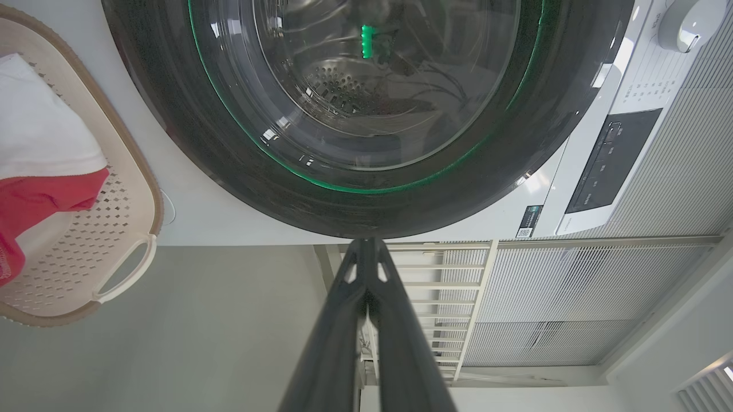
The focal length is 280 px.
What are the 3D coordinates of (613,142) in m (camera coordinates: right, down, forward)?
(0.303, -0.070, 0.334)

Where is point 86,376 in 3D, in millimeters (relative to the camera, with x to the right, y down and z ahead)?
(-419, 266, 393)

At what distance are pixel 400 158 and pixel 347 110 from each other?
0.093 m

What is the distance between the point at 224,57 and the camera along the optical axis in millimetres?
298

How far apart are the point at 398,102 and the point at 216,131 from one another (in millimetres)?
218

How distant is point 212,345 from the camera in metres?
0.701

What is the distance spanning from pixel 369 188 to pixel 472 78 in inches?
6.93

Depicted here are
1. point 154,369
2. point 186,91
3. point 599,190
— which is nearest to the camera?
point 186,91

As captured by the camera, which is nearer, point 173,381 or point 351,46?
point 351,46

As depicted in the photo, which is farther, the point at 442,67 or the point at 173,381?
the point at 173,381

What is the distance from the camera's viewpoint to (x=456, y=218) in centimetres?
35.9

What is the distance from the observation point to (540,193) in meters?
0.382

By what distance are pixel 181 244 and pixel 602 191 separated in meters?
0.664

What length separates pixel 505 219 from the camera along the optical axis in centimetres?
41.7

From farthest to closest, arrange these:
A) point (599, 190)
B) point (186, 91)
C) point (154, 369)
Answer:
point (154, 369)
point (599, 190)
point (186, 91)

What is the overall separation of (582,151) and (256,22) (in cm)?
41.7

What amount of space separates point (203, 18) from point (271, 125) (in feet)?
0.412

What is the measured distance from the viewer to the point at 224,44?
0.297m

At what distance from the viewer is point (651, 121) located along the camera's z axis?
1.023 ft

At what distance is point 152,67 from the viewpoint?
0.274m

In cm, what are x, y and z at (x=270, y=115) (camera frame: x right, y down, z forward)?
(-12.0, -10.5, 34.9)

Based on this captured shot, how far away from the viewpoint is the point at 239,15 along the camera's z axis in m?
0.294

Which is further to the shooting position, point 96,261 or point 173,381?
point 173,381
